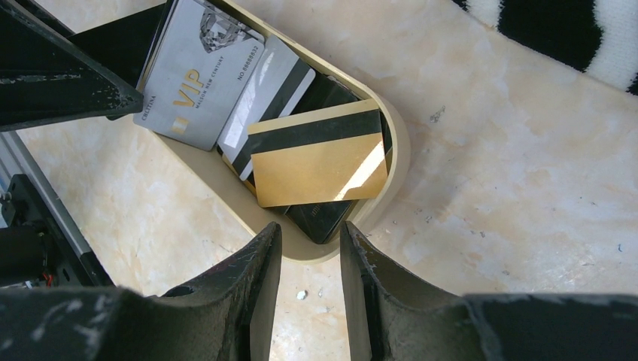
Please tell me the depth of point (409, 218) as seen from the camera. 18.8 cm
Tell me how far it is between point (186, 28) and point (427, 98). 14.7 cm
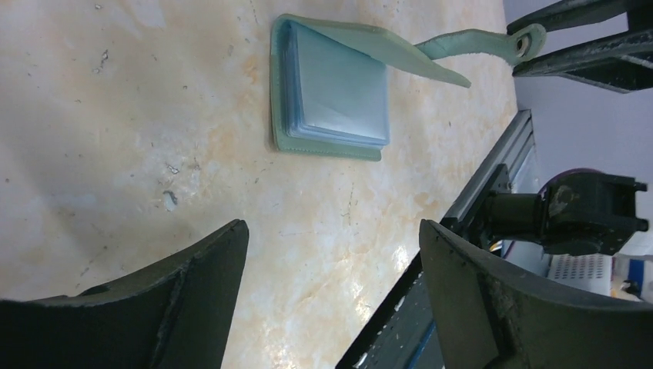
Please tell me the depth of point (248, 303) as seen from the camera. 18.6 cm
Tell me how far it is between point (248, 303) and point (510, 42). 18.4 cm
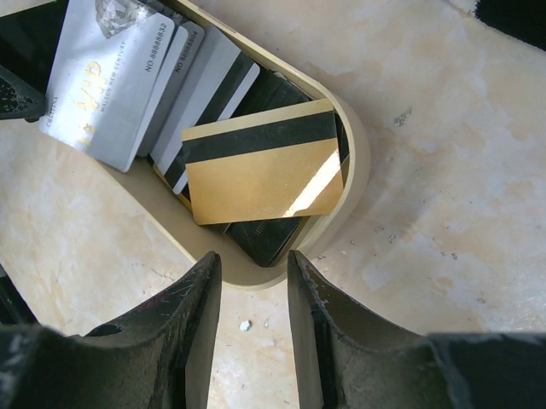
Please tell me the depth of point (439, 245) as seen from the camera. 17.1 cm
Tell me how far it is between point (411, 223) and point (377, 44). 8.7 cm
